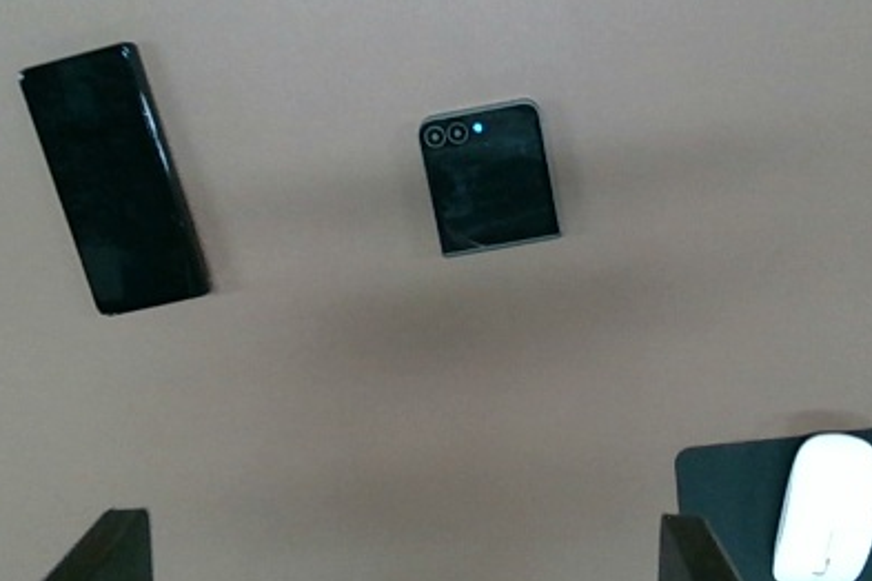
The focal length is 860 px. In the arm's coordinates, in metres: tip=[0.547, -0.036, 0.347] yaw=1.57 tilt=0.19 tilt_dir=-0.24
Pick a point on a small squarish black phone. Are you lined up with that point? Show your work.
Small squarish black phone: pixel (487, 180)
Spot straight below the gripper: (470, 155)
Error right in the picture ~ 0.009 m
Error up in the picture ~ -0.015 m
Picture right, in the arm's axes = (cos(yaw), sin(yaw)) = (cos(1.57), sin(1.57)) = (0.001, 1.000)
Picture up, in the arm's axes = (-sin(yaw), cos(yaw)) = (-1.000, 0.001)
Move = error right * picture right + error up * picture up = 0.009 * (0.001, 1.000) + (-0.015) * (-1.000, 0.001) = (0.015, 0.009) m
Target = tip + move = (0.547, -0.036) + (0.015, 0.009) = (0.562, -0.027) m
Length of the move = sqrt(0.015**2 + 0.009**2) = 0.017 m
Lined up (within 0.02 m)? 0.017 < 0.02, so yes
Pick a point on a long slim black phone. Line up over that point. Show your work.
Long slim black phone: pixel (114, 176)
Spot straight below the gripper: (470, 155)
Error right in the picture ~ -0.212 m
Error up in the picture ~ -0.010 m
Picture right, in the arm's axes = (cos(yaw), sin(yaw)) = (cos(1.57), sin(1.57)) = (0.001, 1.000)
Picture up, in the arm's axes = (-sin(yaw), cos(yaw)) = (-1.000, 0.001)
Move = error right * picture right + error up * picture up = -0.212 * (0.001, 1.000) + (-0.010) * (-1.000, 0.001) = (0.010, -0.212) m
Target = tip + move = (0.547, -0.036) + (0.010, -0.212) = (0.557, -0.248) m
Length of the move = sqrt(0.010**2 + (-0.212)**2) = 0.212 m
Lined up to begin with (within 0.02 m)? 0.212 >= 0.02, so no
